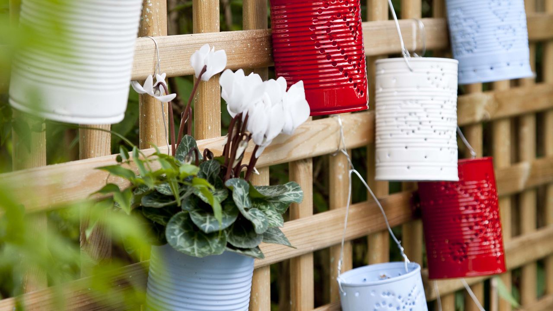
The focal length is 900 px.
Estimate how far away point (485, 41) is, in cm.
88.3
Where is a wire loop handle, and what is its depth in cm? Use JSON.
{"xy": [349, 200], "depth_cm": 84.6}
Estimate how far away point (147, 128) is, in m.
0.72
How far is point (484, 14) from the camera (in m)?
0.88
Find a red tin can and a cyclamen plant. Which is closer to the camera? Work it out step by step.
Red tin can: at (463, 223), depth ≈ 88.5 cm
Cyclamen plant: at (208, 179), depth ≈ 65.3 cm
Depths: 65.3 < 88.5
Closer to the camera: cyclamen plant
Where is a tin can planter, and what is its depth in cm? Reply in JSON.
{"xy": [416, 119], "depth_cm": 82.4}
